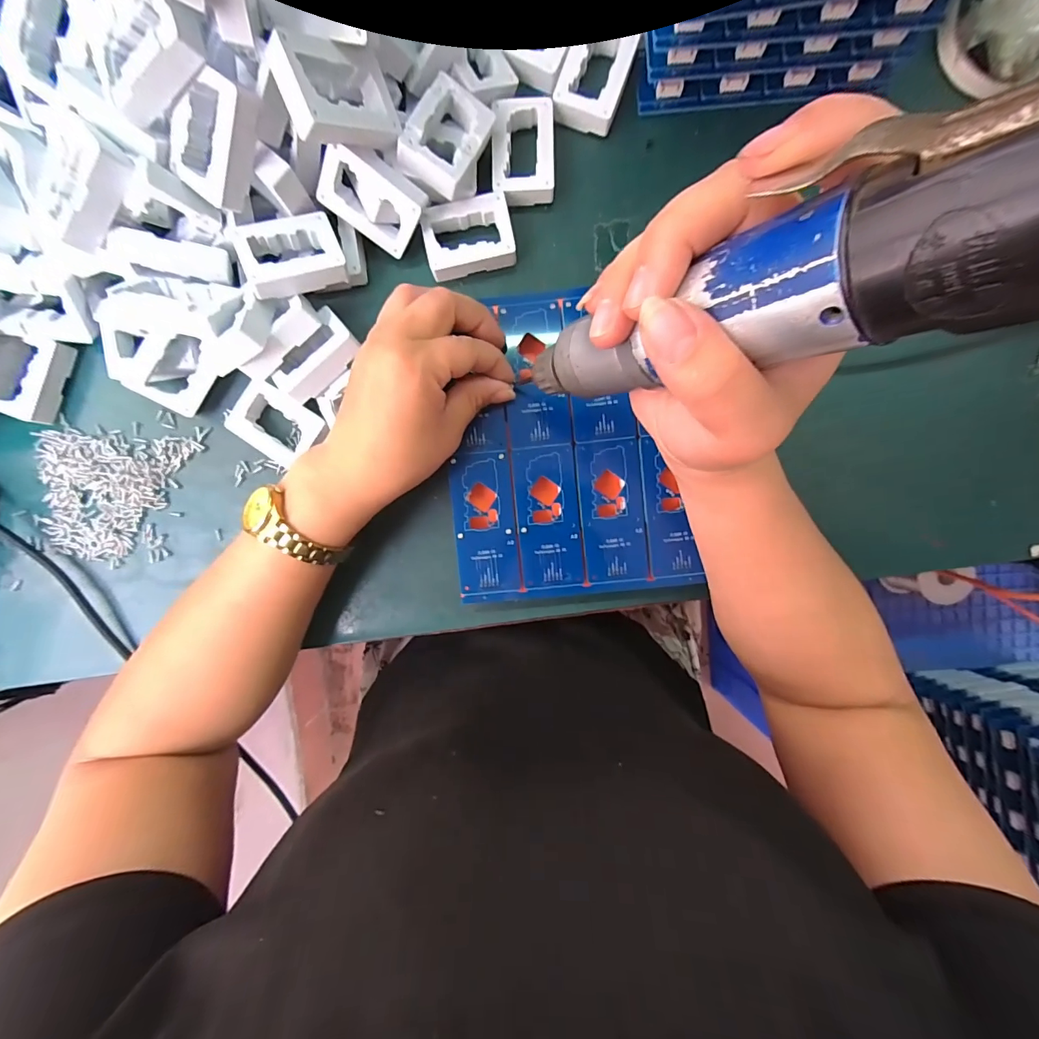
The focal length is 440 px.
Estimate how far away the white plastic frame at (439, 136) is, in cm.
26.2
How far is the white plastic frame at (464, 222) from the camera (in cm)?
28.4
